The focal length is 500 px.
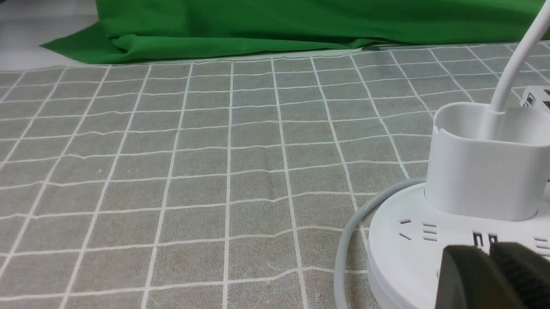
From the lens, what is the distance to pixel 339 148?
439 millimetres

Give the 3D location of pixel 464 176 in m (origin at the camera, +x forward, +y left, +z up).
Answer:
(0.294, -0.112, -0.013)

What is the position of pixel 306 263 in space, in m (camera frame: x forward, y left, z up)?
(0.320, -0.020, -0.069)

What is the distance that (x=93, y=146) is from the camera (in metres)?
0.452

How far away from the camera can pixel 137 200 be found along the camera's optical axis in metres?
0.389

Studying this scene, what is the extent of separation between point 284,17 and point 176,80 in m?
0.157

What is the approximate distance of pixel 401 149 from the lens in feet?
1.410

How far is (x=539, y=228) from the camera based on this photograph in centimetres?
29.4

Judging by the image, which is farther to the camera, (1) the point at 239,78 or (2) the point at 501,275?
(1) the point at 239,78

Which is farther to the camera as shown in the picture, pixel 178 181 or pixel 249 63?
pixel 249 63

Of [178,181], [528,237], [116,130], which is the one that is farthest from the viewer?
[116,130]

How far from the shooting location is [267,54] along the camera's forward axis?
2.048ft

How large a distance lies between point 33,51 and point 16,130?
7.90 inches

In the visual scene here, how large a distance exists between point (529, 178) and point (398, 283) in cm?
9.6

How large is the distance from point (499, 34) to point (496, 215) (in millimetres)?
389

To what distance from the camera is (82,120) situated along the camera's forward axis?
1.609 feet

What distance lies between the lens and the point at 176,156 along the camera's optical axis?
1.441 feet

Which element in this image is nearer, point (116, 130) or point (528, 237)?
point (528, 237)

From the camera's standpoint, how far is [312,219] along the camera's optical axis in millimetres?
359

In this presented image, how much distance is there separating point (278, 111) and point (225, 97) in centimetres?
6.5

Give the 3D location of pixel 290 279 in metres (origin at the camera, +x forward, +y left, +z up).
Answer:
(0.310, -0.010, -0.077)

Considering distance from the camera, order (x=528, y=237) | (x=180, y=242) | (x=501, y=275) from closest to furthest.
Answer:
1. (x=501, y=275)
2. (x=528, y=237)
3. (x=180, y=242)

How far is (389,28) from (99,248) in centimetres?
43.7
